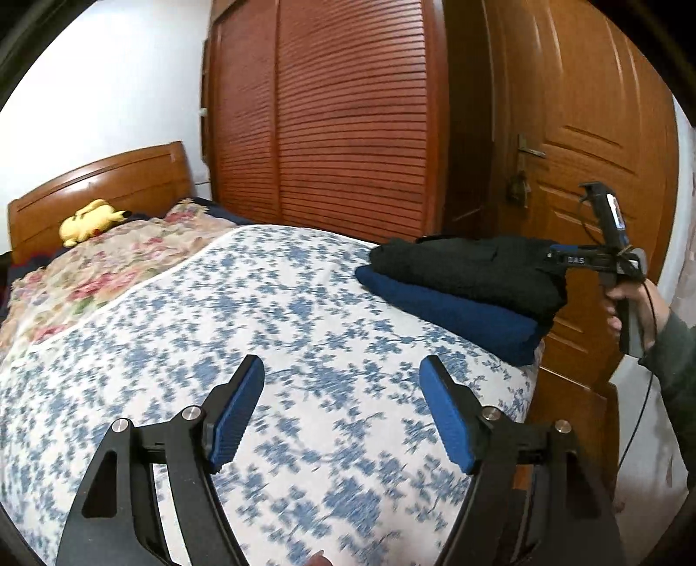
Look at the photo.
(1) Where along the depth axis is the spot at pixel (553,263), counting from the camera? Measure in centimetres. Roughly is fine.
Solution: Roughly 35 centimetres from the viewpoint.
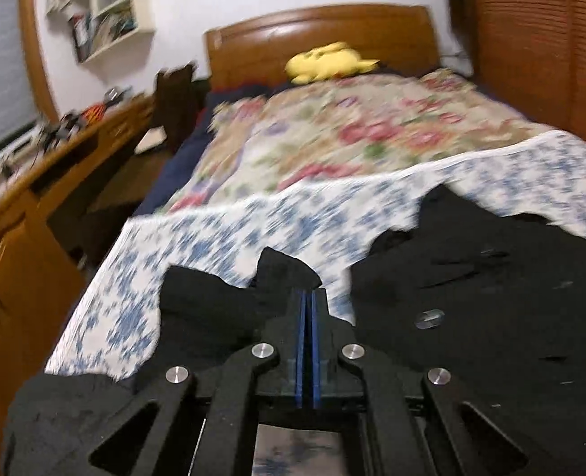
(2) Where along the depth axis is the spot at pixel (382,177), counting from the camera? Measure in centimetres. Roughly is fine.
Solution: Roughly 58 centimetres from the viewpoint.
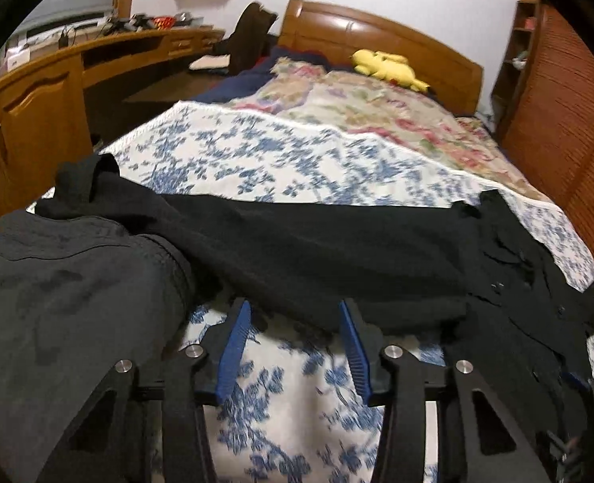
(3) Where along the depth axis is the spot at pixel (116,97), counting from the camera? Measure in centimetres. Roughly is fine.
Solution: Roughly 73 centimetres from the viewpoint.
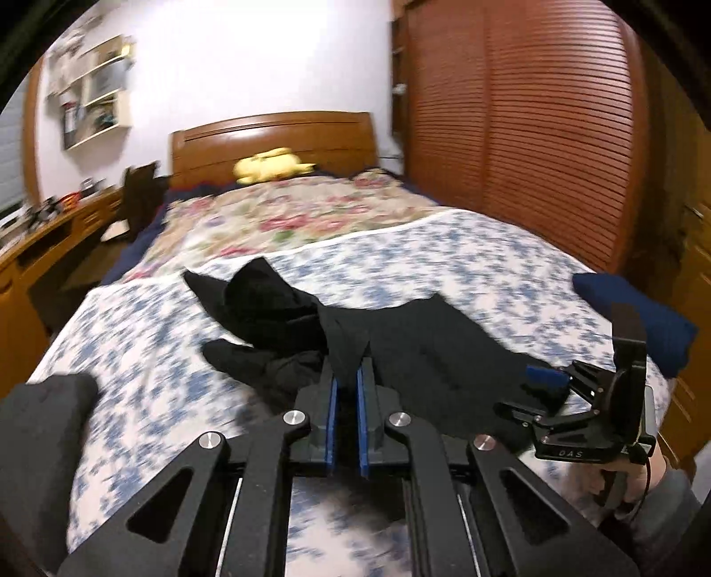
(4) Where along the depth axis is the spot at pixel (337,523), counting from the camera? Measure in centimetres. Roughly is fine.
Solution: Roughly 19 centimetres from the viewpoint.
